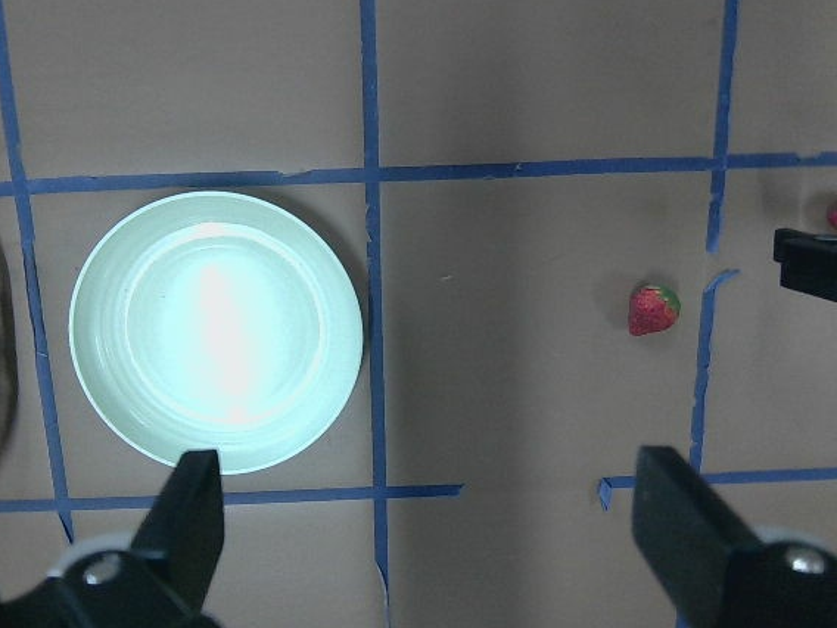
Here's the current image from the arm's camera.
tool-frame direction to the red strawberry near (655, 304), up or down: down
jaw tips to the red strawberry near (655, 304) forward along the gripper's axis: 12.2 in
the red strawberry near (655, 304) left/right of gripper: right
